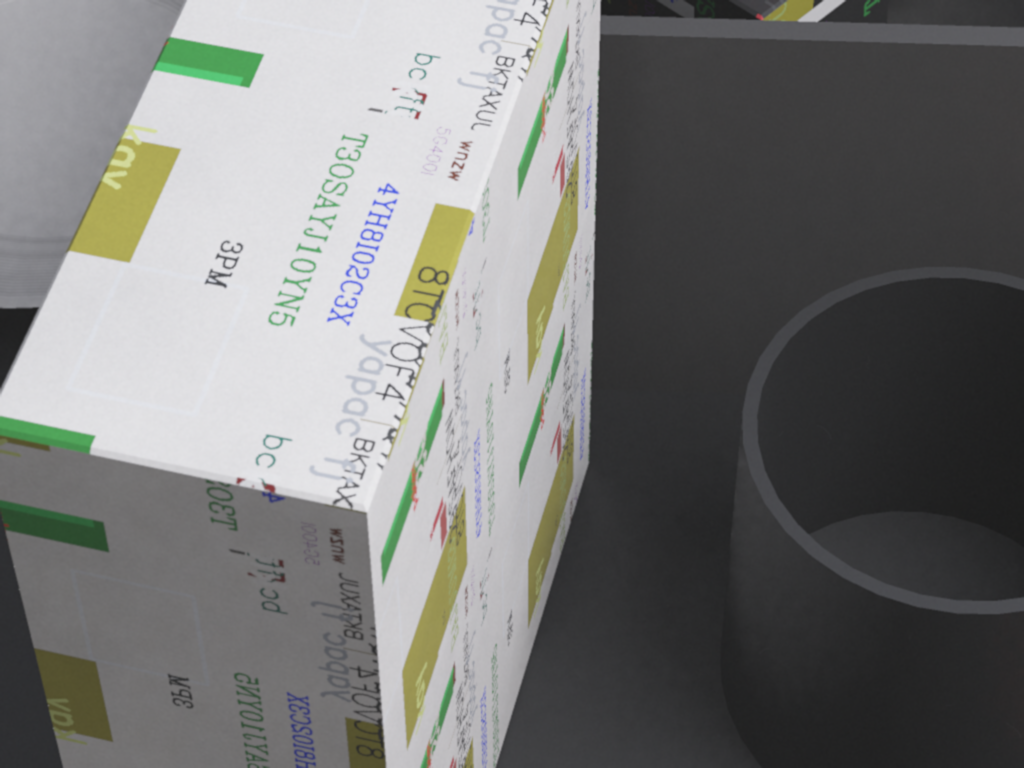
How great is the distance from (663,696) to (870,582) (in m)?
0.099

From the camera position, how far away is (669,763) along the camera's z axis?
0.636 metres

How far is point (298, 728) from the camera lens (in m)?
0.503

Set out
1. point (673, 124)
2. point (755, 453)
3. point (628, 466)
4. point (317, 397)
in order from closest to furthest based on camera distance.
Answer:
1. point (317, 397)
2. point (755, 453)
3. point (673, 124)
4. point (628, 466)

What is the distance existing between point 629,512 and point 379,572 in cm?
21.9

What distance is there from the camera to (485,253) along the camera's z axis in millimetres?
501

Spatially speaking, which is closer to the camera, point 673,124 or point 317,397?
point 317,397

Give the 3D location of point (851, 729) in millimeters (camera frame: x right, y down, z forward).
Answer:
(70, 71, 597)

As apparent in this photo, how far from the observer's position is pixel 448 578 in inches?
20.83

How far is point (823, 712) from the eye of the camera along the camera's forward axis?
0.599 metres

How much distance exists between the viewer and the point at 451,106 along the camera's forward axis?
49.9 centimetres

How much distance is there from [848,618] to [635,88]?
127 mm

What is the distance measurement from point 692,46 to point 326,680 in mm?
185

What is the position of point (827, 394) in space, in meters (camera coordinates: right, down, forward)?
(0.069, 0.002, 0.629)

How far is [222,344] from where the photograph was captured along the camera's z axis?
1.529 ft

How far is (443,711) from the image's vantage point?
553mm

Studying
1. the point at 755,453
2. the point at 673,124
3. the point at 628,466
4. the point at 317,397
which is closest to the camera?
the point at 317,397

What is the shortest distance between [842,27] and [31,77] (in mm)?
250

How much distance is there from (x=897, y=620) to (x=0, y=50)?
1.066ft

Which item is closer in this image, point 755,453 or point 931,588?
point 755,453

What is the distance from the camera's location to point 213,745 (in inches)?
20.29

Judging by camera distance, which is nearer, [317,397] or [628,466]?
[317,397]

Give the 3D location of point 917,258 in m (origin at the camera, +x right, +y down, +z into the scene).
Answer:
(0.092, -0.029, 0.659)
